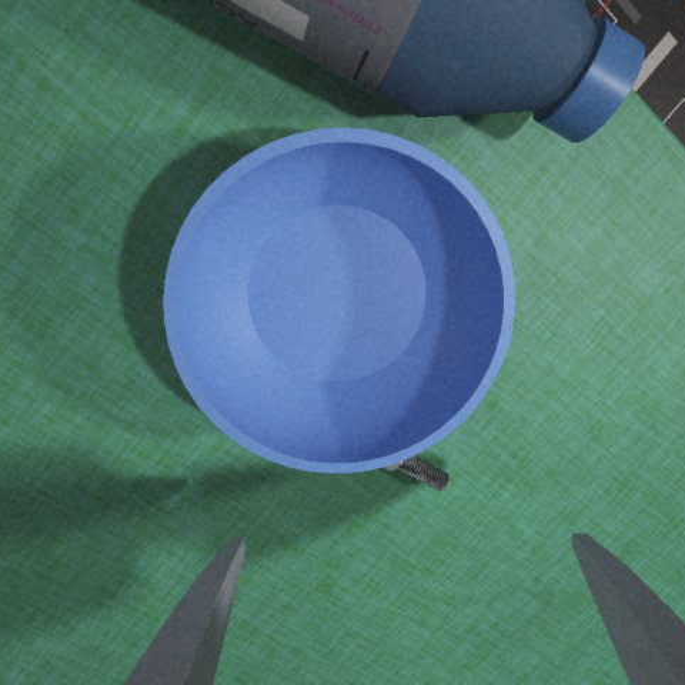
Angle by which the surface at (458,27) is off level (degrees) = 30
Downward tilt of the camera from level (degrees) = 73
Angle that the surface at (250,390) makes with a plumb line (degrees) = 37
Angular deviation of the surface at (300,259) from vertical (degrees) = 90
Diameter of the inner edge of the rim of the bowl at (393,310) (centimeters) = 10
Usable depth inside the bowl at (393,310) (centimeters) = 3
